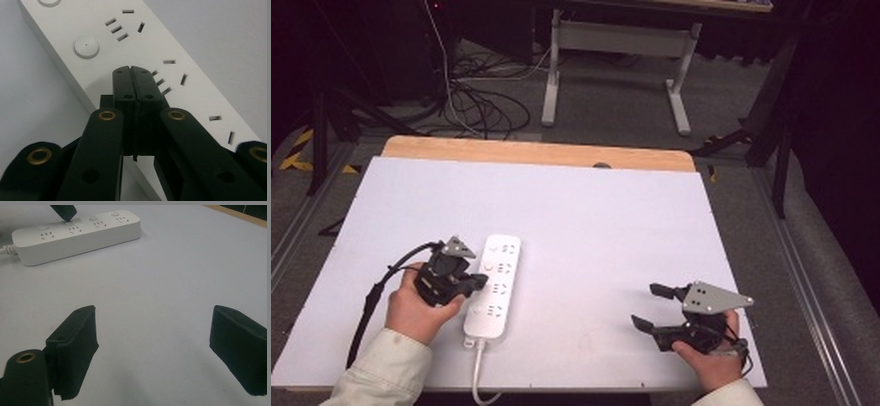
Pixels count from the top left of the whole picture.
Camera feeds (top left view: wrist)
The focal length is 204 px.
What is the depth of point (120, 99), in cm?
8.0
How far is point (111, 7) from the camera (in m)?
0.13
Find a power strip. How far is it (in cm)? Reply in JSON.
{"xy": [113, 32], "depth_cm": 12.9}
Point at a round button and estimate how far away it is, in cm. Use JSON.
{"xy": [86, 46], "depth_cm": 12.1}
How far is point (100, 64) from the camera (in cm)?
12.0
